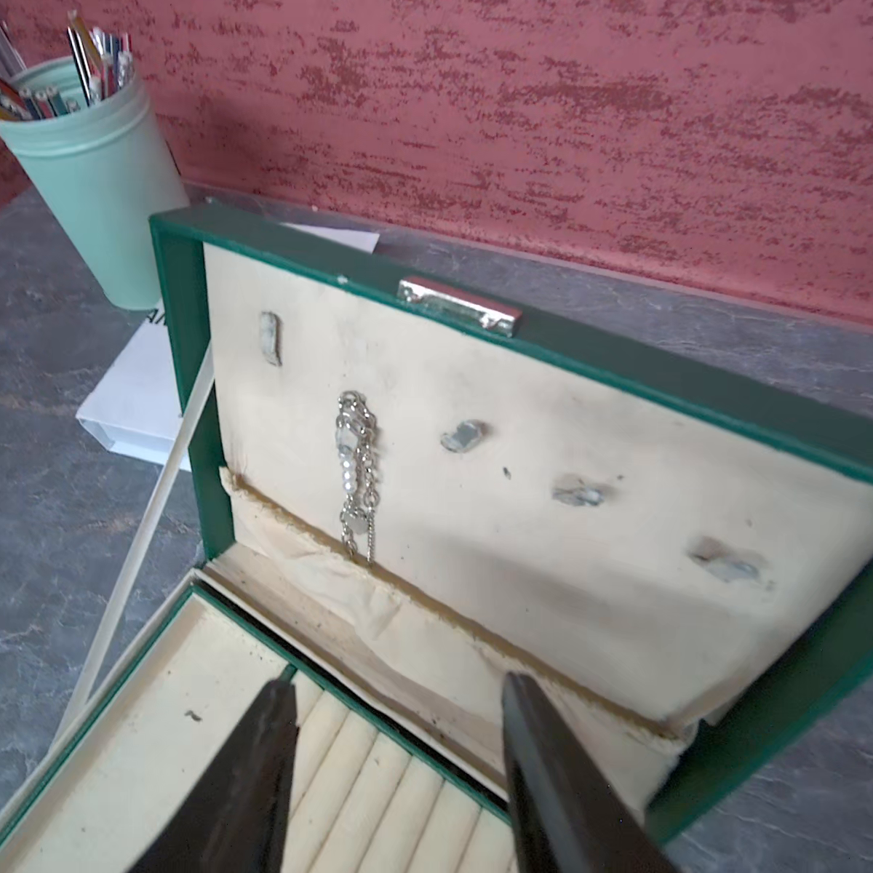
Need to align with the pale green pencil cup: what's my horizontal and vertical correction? 21.7 cm left; 9.3 cm up
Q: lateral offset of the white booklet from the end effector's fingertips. 17.8 cm left
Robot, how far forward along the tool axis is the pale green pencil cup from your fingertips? 32.9 cm
